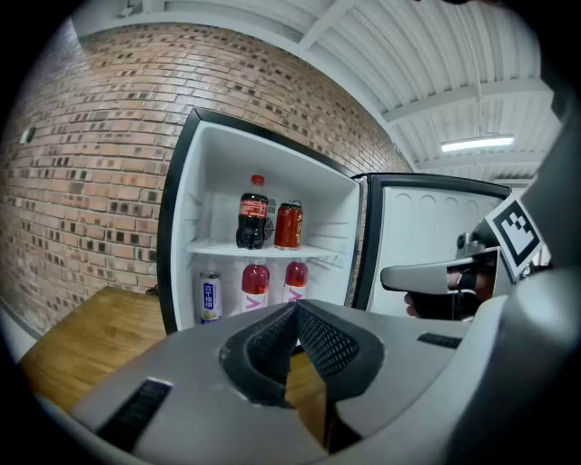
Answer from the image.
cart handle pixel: not in view
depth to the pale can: 0.249 m
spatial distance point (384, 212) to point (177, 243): 0.400 m
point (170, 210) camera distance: 0.145 m
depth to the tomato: not in the image
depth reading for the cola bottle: 0.264 m
